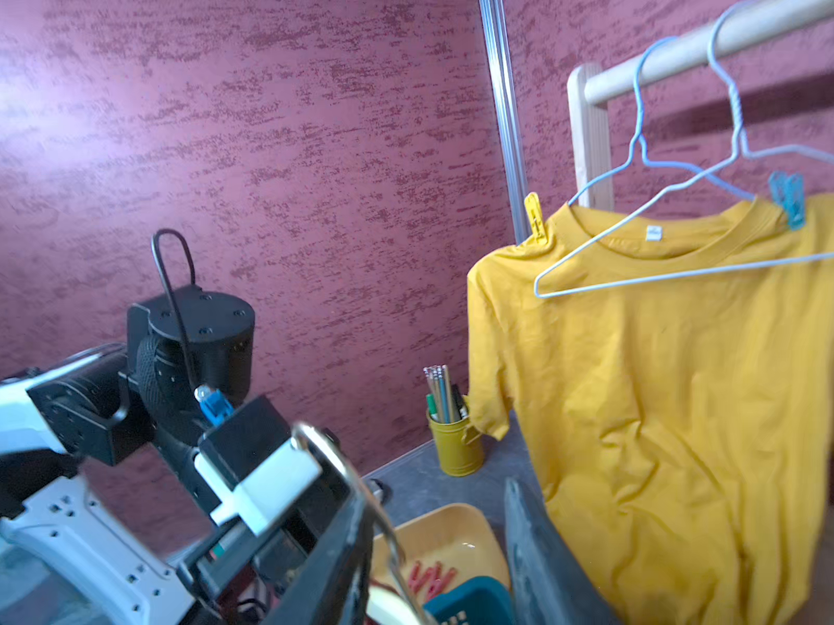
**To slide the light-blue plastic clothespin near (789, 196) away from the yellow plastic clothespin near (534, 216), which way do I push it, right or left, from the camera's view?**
right

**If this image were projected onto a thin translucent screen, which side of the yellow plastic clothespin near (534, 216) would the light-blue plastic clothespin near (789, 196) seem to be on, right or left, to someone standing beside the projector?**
right

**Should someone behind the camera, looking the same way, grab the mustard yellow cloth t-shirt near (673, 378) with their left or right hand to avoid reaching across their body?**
right

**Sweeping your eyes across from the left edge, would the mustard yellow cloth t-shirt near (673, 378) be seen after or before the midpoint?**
after

